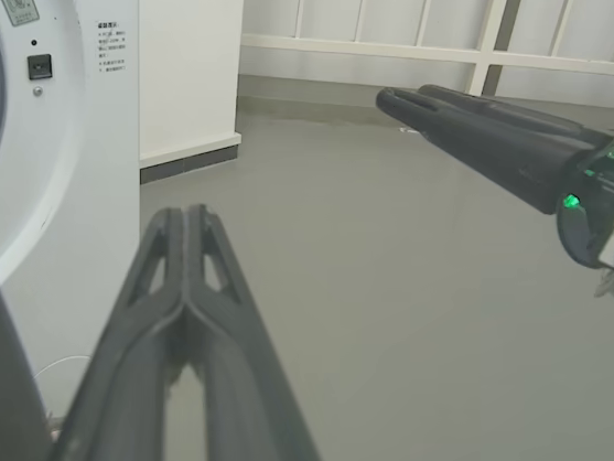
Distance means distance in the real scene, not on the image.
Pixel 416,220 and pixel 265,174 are 0.38 metres apart.
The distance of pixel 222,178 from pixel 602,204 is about 1.22 metres.
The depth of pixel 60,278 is 0.55 metres.
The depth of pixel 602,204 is 0.20 metres.
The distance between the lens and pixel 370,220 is 1.30 metres.
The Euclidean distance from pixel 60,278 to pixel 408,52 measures 1.60 metres.
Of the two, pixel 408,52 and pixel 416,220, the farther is pixel 408,52.
